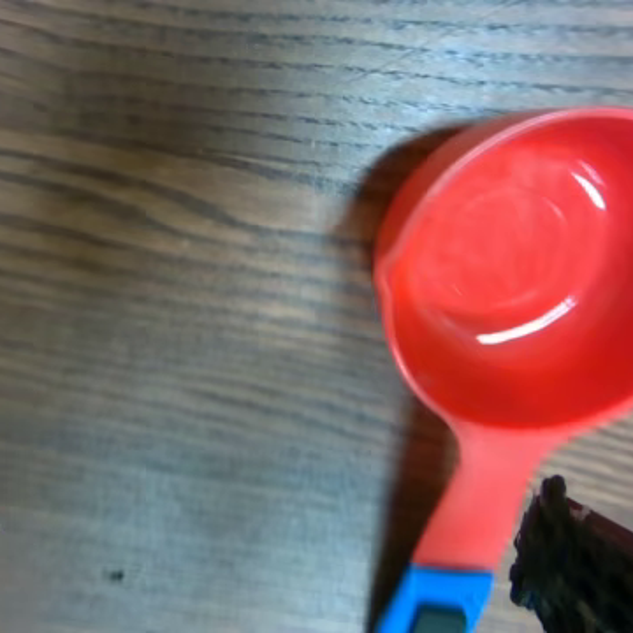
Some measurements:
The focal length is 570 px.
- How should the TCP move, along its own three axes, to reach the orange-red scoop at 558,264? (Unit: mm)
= 69 right; 26 up; 51 forward
